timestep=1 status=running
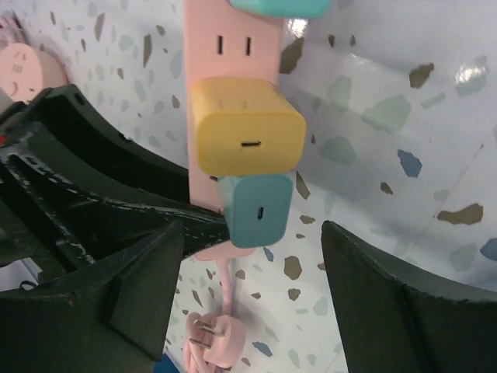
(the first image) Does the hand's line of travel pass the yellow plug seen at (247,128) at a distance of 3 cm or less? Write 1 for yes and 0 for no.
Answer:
0
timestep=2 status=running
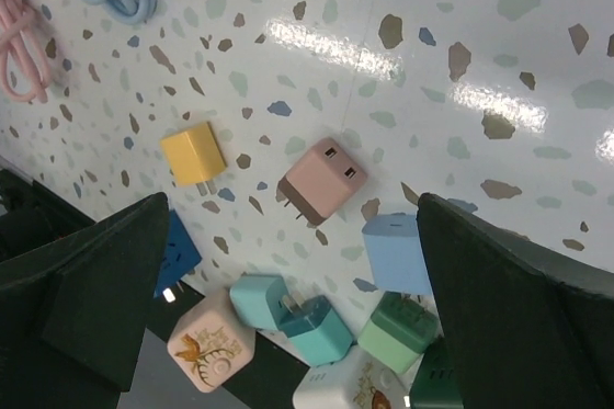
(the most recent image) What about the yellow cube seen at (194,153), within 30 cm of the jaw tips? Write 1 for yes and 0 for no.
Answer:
1
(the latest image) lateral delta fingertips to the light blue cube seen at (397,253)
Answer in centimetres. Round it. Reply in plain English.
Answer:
The arm's lateral step to align the jaws with the light blue cube seen at (397,253) is 6 cm right.
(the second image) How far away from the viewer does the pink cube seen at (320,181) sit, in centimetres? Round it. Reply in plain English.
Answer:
Looking through the camera, the pink cube seen at (320,181) is about 28 cm away.
